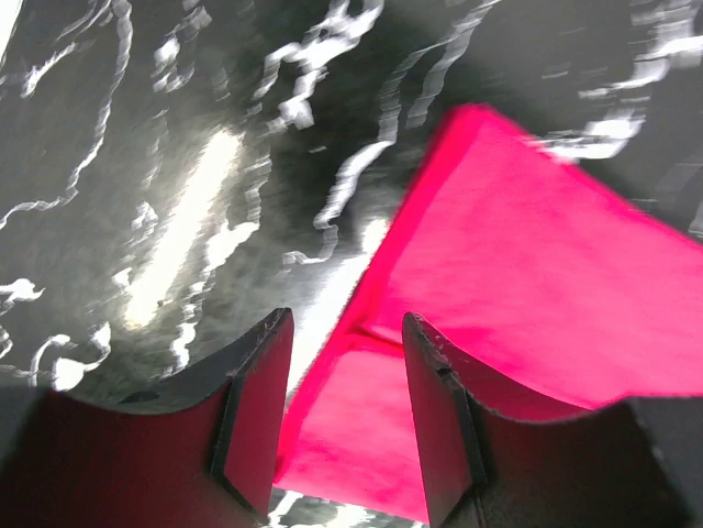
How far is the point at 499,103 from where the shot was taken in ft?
0.643

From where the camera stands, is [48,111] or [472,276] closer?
[48,111]

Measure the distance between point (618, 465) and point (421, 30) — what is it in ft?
0.616

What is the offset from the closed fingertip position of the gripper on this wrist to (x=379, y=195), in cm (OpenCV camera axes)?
(1.4, -5.4, 5.4)

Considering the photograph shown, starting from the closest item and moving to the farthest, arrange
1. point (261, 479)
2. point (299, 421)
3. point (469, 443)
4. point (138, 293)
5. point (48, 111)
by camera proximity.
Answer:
point (469, 443), point (261, 479), point (48, 111), point (138, 293), point (299, 421)

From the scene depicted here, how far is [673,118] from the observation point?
208 mm

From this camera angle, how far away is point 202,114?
18.4 cm

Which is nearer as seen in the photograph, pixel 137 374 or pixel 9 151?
pixel 9 151

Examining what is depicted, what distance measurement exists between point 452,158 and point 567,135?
60 mm

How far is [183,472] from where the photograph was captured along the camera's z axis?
59mm

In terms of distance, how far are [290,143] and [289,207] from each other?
29 millimetres

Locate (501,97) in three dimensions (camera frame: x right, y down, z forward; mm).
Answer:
(68, -78, 195)

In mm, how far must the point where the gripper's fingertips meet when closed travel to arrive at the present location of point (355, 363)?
84

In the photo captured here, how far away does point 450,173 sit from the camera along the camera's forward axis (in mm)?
198

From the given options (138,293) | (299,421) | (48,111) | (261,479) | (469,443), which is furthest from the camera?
(299,421)

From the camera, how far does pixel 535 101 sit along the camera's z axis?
198mm

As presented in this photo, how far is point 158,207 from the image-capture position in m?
0.194

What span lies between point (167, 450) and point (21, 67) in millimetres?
191

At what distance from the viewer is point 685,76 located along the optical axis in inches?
7.94

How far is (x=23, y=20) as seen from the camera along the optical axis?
16.5 cm

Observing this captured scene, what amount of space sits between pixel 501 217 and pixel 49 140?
20.5 cm

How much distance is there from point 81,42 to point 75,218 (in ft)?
0.241

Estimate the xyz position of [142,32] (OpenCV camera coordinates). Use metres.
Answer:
(-0.085, -0.095, 0.171)

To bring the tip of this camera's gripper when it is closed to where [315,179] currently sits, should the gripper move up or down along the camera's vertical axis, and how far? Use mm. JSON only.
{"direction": "up", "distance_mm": 60}

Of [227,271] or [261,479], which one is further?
[227,271]

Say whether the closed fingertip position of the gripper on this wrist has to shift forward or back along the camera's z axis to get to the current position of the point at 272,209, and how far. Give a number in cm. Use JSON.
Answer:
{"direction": "forward", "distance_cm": 5.1}

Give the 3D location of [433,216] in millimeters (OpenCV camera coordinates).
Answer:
(38, -25, 204)
